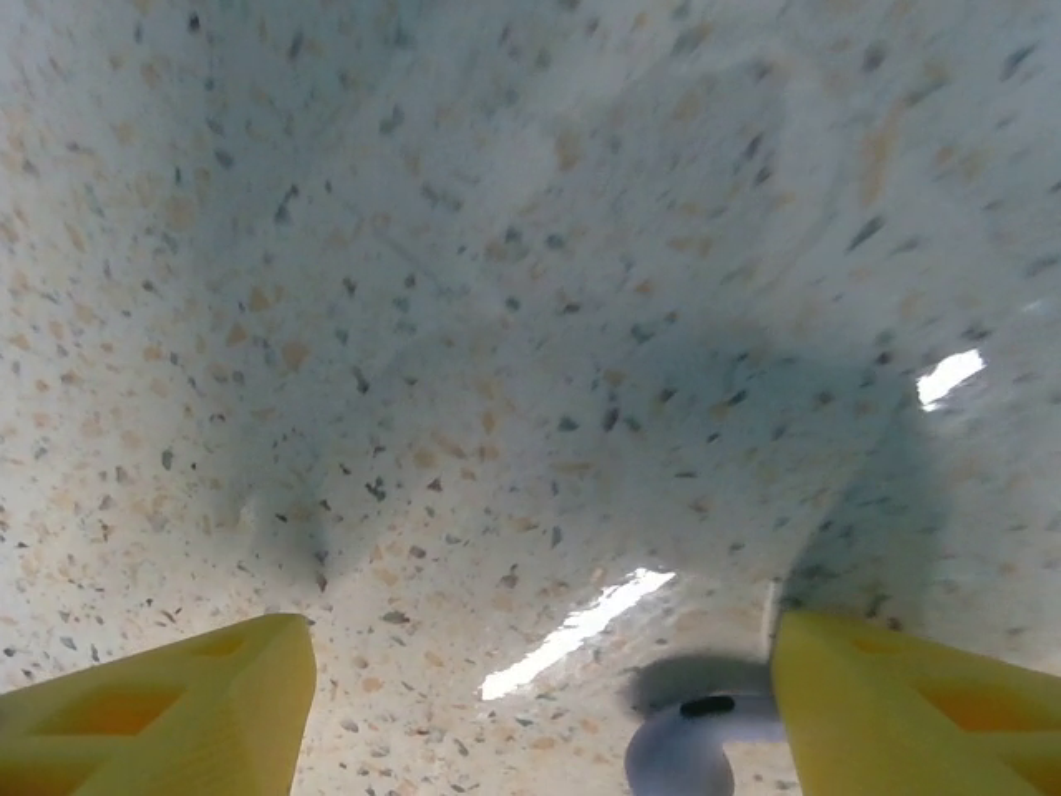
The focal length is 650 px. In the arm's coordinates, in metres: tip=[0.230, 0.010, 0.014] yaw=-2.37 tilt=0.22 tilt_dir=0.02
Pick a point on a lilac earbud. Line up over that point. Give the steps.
Lilac earbud: pixel (675, 758)
Where the gripper would land: (547, 622)
Offset right in the picture ~ 0.020 m
Offset up in the picture ~ -0.017 m
Picture right, in the arm's axes = (cos(yaw), sin(yaw)) = (cos(-2.37), sin(-2.37)) = (-0.717, -0.697)
Picture up, in the arm's axes = (-sin(yaw), cos(yaw)) = (0.697, -0.717)
Move = offset right * picture right + offset up * picture up = 0.020 * (-0.717, -0.697) + (-0.017) * (0.697, -0.717) = (-0.026, -0.002) m
New position = tip + move = (0.230, 0.010) + (-0.026, -0.002) = (0.204, 0.008) m
Distance to move = sqrt((-0.026)**2 + (-0.002)**2) = 0.026 m
Lined up to begin with (within 0.02 m)? 0.026 >= 0.02, so no
